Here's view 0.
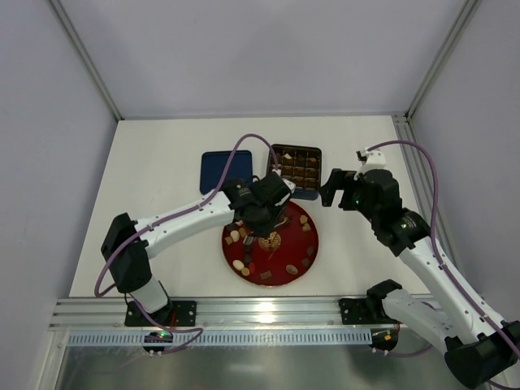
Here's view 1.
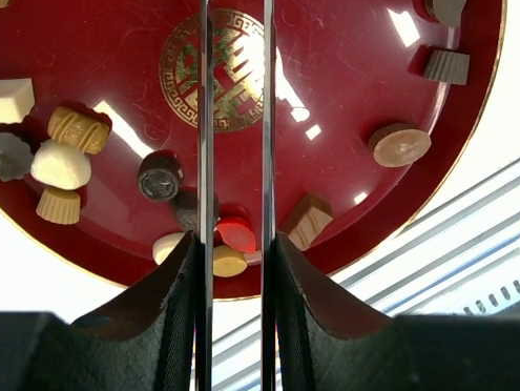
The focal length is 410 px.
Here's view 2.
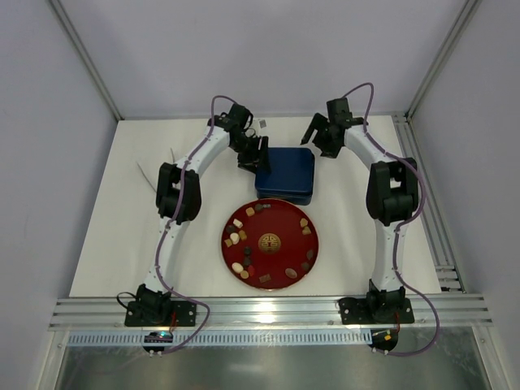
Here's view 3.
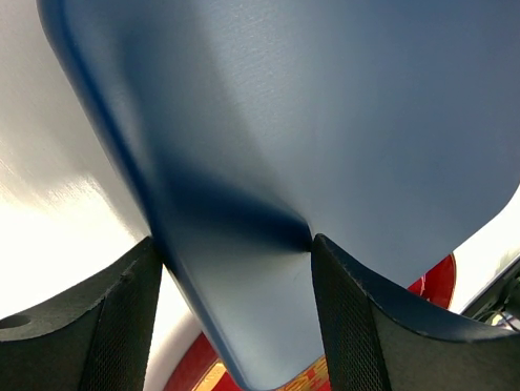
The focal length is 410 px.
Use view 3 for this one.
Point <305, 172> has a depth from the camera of 13.7 cm.
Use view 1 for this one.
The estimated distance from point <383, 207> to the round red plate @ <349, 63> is 10.1 cm.
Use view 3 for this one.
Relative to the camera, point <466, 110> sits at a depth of 16.9 cm.
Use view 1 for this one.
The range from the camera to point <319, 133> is 26.0 cm.
